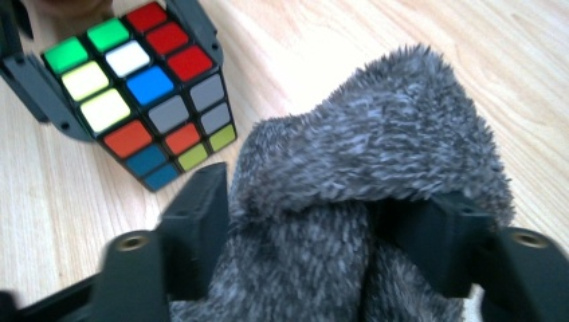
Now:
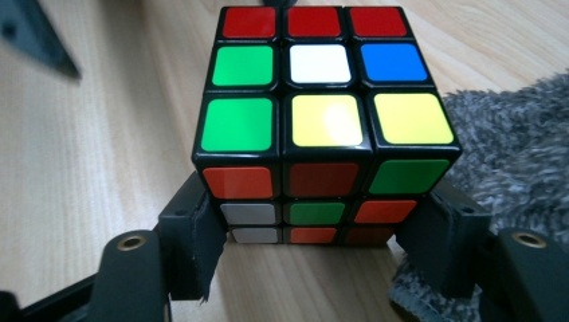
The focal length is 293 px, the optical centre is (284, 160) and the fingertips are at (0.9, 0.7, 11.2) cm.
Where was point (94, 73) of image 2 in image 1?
out of view
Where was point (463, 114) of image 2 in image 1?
[262, 141]
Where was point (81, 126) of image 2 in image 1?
out of view
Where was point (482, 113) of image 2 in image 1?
[275, 139]
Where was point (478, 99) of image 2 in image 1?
[274, 127]
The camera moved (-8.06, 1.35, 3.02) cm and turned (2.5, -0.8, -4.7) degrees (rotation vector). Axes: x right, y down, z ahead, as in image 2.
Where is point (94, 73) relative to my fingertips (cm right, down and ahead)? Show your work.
Same point in image 1: out of view, so can't triangulate
Depth ≈ 14.8 cm
Right of the camera = (x − centre x) × depth / focal length = (94 − 284) × 14.8 / 293 = -9.6 cm
Down from the camera = (y − centre y) × depth / focal length = (73 − 160) × 14.8 / 293 = -4.4 cm
From the fingertips = (right, down, depth) − fingertips = (-9.6, -4.4, 14.8) − (0.9, 0.7, 11.2) = (-10.5, -5.1, 3.6) cm
Would the fingertips close on that exact spot? no
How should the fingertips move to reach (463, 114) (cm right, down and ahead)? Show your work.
Same point in image 1: (262, 141)
Lens distortion: small
Without the rotation = (262, 141) rotated by (-2.5, 0.8, 4.7) degrees = (267, 152)
Shift in x = 267 − 463 = -196 px
Pixels from centre = 267 − 284 = -17 px
Depth = (focal length × move right − pixels from centre × move ahead) / shift = (293 × (-8.06) − (-17) × 3.02) / (-196) = (-2361.58 − (-51.34)) / (-196) = -2310.24 / (-196) = 11.8 cm
Right of the camera = (x − centre x) × depth / focal length = (463 − 284) × 11.8 / 293 = 7.2 cm
Down from the camera = (y − centre y) × depth / focal length = (114 − 160) × 11.8 / 293 = -1.9 cm
From the fingertips = (right, down, depth) − fingertips = (7.2, -1.9, 11.8) − (0.9, 0.7, 11.2) = (6.3, -2.6, 0.6) cm
Would the fingertips close on that exact spot? no
